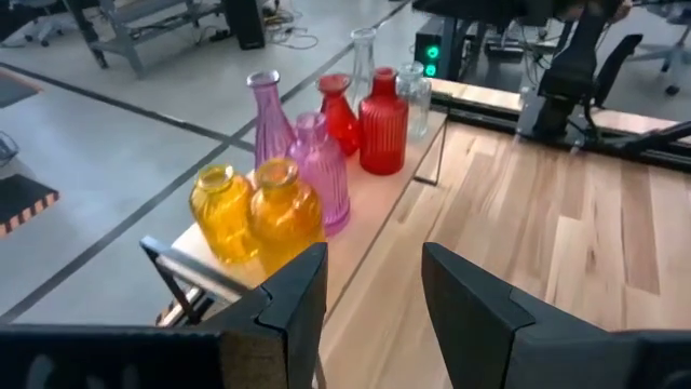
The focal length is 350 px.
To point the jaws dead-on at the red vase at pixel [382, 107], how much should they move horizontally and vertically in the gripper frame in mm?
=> Right 28mm; up 16mm
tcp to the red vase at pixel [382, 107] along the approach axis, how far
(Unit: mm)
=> 307mm
